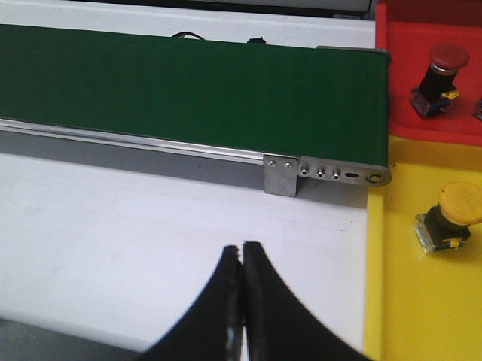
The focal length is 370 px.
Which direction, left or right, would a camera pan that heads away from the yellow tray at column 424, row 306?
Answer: left
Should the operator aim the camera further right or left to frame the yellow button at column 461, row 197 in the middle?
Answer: right
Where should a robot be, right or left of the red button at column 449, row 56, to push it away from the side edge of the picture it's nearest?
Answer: right
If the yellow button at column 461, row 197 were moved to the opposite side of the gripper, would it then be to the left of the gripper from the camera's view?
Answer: yes
